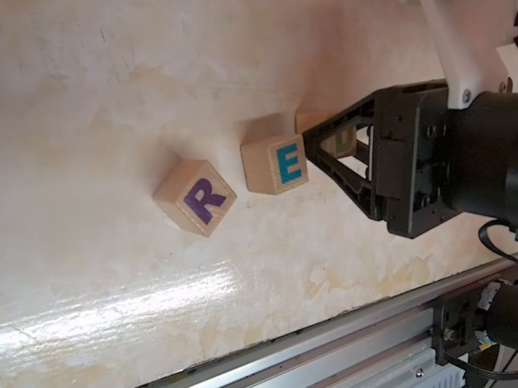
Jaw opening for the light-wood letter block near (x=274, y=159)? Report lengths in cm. 3.8 cm or so.
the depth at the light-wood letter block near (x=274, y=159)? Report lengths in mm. 257 mm.
